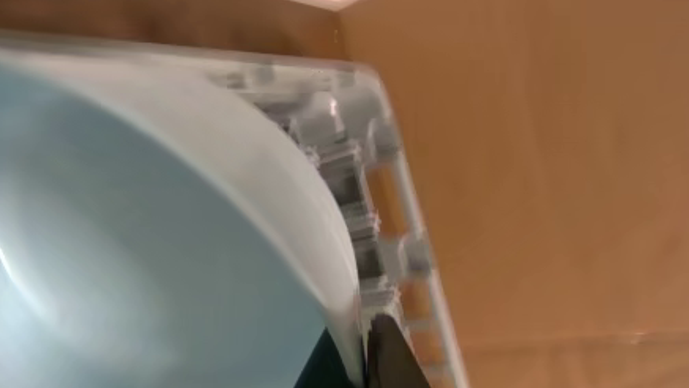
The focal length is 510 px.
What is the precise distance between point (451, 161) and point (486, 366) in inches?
9.02

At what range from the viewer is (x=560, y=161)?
1.592 ft

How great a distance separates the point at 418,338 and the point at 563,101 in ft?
0.838

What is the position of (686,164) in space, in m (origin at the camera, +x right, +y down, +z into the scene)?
(0.291, -0.025, 0.430)

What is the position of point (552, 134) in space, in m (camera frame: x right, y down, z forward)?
(0.199, -0.057, 0.485)

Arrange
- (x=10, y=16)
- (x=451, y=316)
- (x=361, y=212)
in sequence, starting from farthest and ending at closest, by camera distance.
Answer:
(x=451, y=316) > (x=361, y=212) > (x=10, y=16)

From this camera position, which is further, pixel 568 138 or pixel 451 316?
pixel 451 316

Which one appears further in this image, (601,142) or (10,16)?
(601,142)

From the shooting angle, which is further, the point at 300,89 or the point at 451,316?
the point at 451,316

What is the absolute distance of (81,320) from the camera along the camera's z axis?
0.151 m

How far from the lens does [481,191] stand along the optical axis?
534 millimetres

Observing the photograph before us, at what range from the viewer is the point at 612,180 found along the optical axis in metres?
0.464

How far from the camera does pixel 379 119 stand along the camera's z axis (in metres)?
0.409

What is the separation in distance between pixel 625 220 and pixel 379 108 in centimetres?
25.3

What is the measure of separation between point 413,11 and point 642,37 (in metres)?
0.221

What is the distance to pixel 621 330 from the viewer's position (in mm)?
485

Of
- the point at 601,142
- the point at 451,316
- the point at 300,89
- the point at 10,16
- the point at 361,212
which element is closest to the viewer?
the point at 10,16

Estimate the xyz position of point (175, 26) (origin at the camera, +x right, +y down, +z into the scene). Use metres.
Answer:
(-0.125, -0.125, 0.376)

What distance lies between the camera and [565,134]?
1.571 ft

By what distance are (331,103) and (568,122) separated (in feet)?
0.752

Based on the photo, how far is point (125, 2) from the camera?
342 millimetres

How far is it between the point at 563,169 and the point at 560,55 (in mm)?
107

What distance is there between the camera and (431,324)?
1.361 feet
